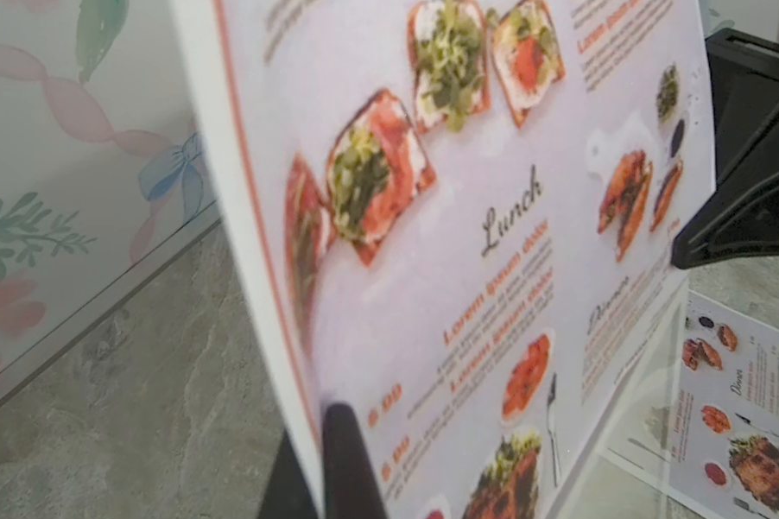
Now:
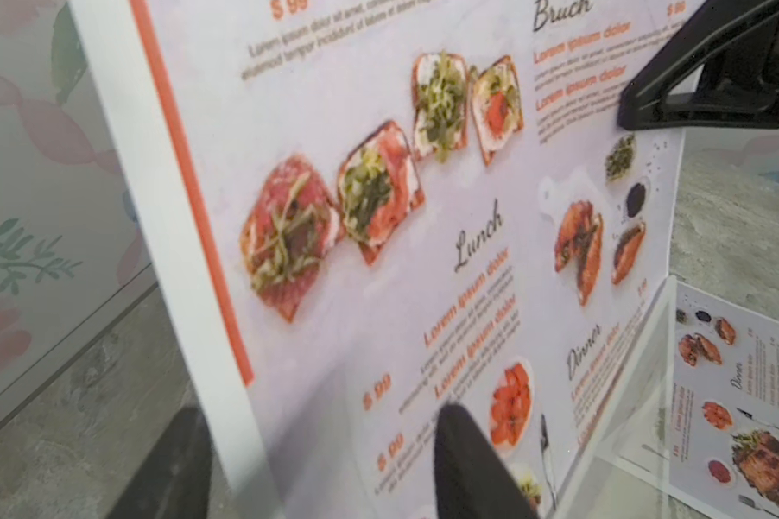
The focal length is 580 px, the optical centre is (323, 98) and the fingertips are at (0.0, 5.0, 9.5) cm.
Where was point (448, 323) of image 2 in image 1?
[473, 314]
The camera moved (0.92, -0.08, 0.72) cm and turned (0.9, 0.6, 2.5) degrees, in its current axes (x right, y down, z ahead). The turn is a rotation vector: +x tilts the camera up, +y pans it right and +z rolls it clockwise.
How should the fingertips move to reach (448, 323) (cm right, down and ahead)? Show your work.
In image 1: (473, 314)
Lens distortion: small
With the camera's turn undone = (473, 314) rotated by (-0.9, -0.6, -2.5) degrees = (477, 317)
Parallax in x = 477 − 448 = 29 px
Pixels from centre = 477 − 323 = 154 px
Depth = (focal length × move right − pixels from centre × move ahead) ÷ parallax = (580 × 0.92 − 154 × 0.72) ÷ 29 = (533.6 − 110.88) ÷ 29 = 422.72 ÷ 29 = 14.6 cm
Right of the camera ≈ 3.2 cm
Down from the camera ≈ 5.3 cm
From the fingertips = (right, down, depth) − fingertips = (3.2, 5.3, 14.6) − (0.0, 5.0, 9.5) = (3.2, 0.3, 5.1) cm
If I closed now, would that point be between the fingertips? no
